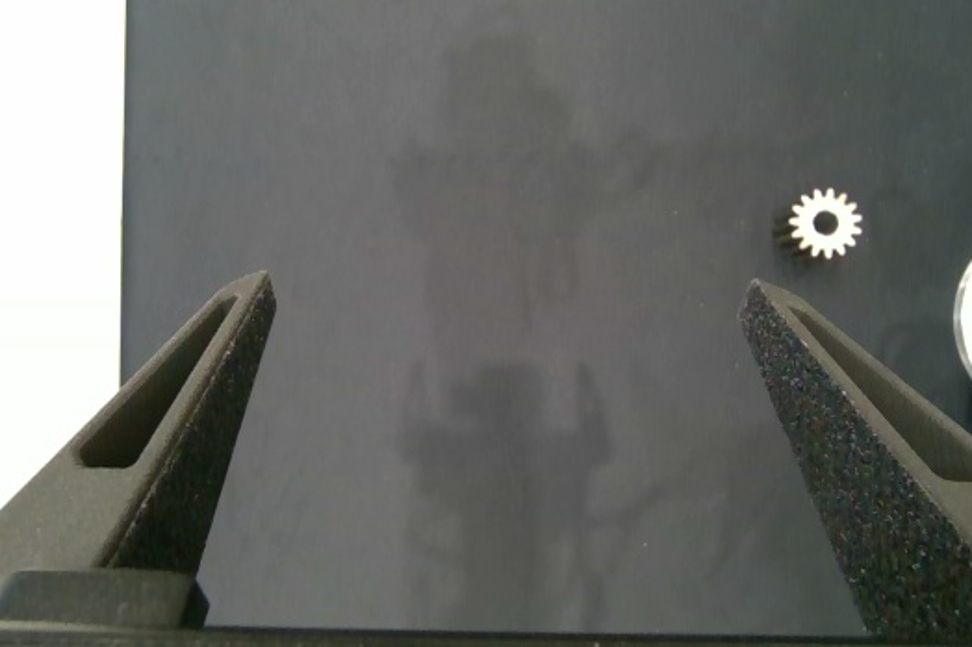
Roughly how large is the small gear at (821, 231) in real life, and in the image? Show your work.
Actual span ~ 4.3 cm
Edges: (811, 257), (838, 194)
Span in the image = sqrt((838 - 811)**2 + (257 - 194)**2) = 69 px
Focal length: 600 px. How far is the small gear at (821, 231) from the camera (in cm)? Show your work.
Depth = focal length * actual span / span in the image = 600 * 4.3 / 69 = 37.4 cm
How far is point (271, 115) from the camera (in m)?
0.424
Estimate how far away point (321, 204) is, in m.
0.417
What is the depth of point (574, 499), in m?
0.392
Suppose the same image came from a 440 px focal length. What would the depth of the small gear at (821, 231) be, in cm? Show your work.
Depth = focal length * actual span / span in the image = 440 * 4.3 / 69 = 27.4 cm
